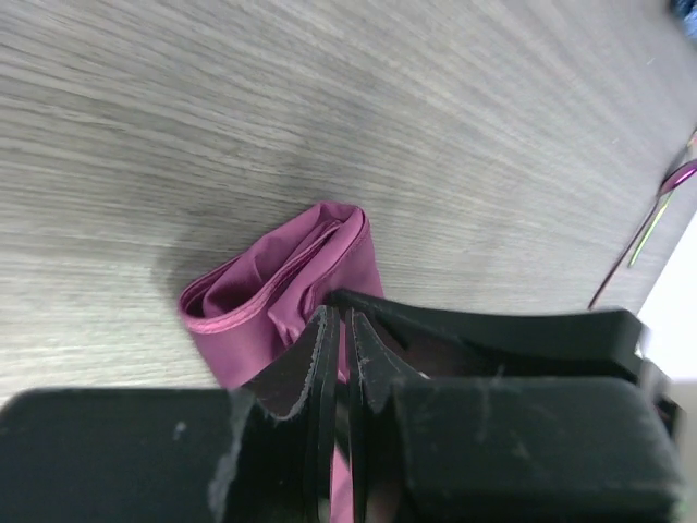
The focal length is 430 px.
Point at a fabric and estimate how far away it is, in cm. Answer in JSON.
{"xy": [245, 311], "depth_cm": 16.6}
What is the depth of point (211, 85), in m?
0.146
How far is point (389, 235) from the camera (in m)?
0.235
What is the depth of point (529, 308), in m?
0.401
